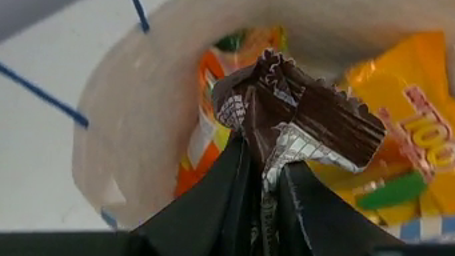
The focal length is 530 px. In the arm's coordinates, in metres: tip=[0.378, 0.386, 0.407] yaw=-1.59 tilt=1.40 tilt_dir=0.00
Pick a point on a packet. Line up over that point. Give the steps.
Packet: pixel (239, 48)
Spot straight below the gripper: (261, 136)
Gap right in the image: about -0.044 m
Gap up in the image: about 0.163 m
Image right, in the arm's axes = (cos(yaw), sin(yaw)) = (cos(-1.59), sin(-1.59)) = (-0.019, -1.000)
Image up, in the arm's axes = (-sin(yaw), cos(yaw)) = (1.000, -0.019)
Move = gap right * image right + gap up * image up = -0.044 * (-0.019, -1.000) + 0.163 * (1.000, -0.019) = (0.164, 0.041) m
New position = tip + move = (0.378, 0.386) + (0.164, 0.041) = (0.542, 0.427) m
Distance to move = sqrt(0.164^2 + 0.041^2) = 0.169 m
Lined up to begin with (within 0.02 m)? 0.169 >= 0.02, so no
